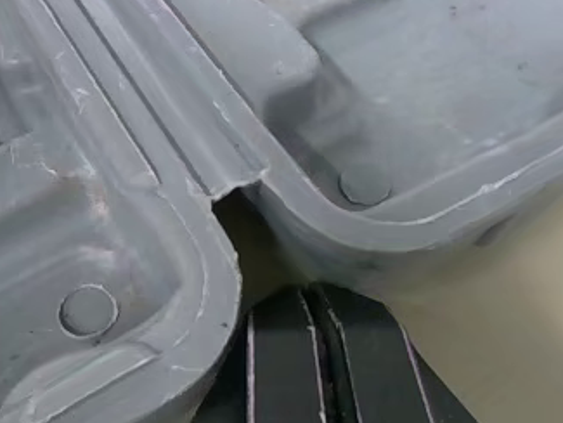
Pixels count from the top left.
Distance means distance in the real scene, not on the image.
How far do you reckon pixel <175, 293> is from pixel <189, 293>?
0.5 cm
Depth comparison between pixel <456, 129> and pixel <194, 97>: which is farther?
pixel <456, 129>
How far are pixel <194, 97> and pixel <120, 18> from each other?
1.8 cm
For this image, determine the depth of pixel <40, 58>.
9.5 cm
